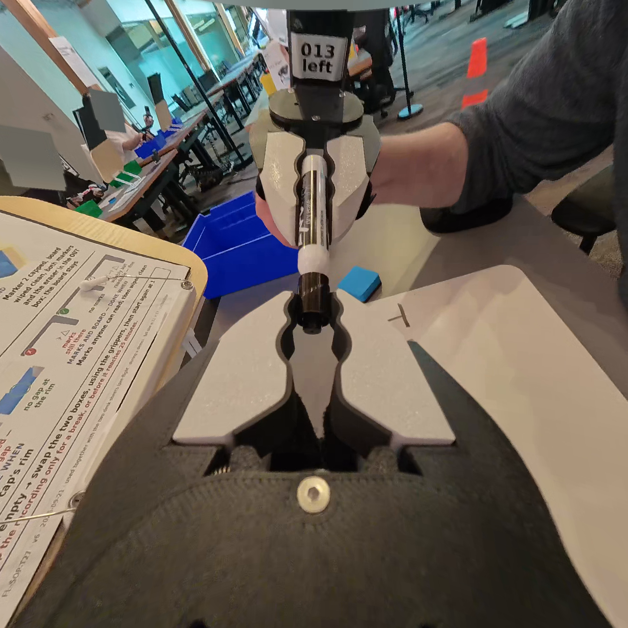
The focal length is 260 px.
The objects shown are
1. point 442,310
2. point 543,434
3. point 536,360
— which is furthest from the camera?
point 442,310

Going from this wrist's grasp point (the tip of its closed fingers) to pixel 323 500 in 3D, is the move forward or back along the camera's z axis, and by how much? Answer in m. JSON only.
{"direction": "back", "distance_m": 0.093}

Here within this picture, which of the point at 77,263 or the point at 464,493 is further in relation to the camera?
the point at 77,263

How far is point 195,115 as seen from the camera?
11.124 ft

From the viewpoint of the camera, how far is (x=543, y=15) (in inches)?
106.06

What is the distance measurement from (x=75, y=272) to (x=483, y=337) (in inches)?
17.27

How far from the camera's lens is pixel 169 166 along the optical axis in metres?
2.58

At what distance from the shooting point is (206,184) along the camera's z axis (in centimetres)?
380.0

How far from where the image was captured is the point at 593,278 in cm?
29.2

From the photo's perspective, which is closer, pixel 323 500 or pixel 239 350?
pixel 323 500

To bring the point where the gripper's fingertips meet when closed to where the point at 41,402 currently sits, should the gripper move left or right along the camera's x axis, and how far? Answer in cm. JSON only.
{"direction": "left", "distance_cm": 20.4}

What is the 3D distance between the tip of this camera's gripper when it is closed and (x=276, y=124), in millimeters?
142

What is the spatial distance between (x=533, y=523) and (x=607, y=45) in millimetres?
381

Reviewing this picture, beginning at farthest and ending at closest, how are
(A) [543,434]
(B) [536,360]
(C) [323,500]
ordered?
(B) [536,360] → (A) [543,434] → (C) [323,500]

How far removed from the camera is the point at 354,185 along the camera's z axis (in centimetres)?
16.7

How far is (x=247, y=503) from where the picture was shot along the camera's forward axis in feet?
0.16

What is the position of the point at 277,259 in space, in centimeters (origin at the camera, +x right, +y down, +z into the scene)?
(-6.8, -10.1, 48.7)

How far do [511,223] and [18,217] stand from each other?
1.967 feet

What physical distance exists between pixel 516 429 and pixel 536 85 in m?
0.35

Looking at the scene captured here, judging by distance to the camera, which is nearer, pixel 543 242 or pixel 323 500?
pixel 323 500

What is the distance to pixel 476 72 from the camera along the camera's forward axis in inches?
44.15

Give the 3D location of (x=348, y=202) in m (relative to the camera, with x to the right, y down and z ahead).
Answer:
(0.021, -0.069, 0.163)

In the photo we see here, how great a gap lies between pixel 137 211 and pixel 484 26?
4.50m

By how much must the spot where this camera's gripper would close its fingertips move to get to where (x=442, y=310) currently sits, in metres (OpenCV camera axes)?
(0.166, 0.006, 0.200)

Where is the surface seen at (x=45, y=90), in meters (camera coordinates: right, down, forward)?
(-4.482, -3.732, 4.405)

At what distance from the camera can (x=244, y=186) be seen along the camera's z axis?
333.7cm

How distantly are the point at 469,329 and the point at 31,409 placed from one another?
0.41 meters
